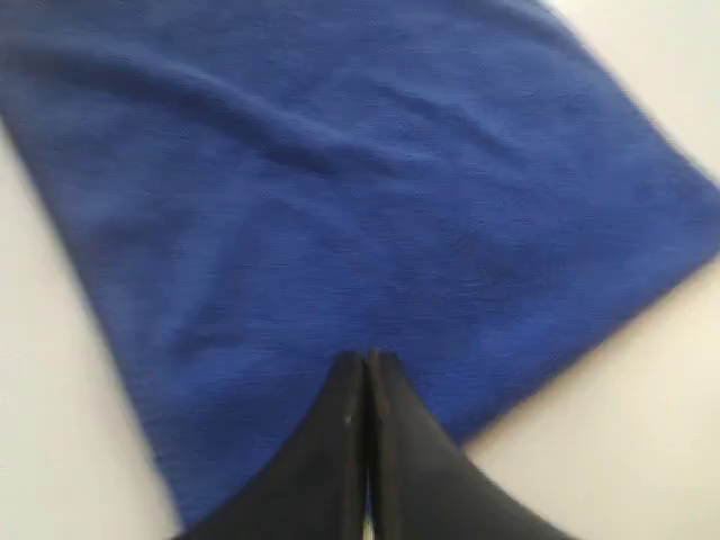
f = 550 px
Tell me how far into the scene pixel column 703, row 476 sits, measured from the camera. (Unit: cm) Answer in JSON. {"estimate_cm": 24.1}
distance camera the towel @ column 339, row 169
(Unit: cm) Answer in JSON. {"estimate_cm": 25.7}
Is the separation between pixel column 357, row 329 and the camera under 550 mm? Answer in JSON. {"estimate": true}
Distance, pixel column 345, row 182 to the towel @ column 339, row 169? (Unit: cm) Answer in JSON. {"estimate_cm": 0.8}
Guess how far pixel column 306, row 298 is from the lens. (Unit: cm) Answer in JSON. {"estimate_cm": 23.2}
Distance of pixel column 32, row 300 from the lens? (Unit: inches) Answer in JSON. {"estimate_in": 8.8}
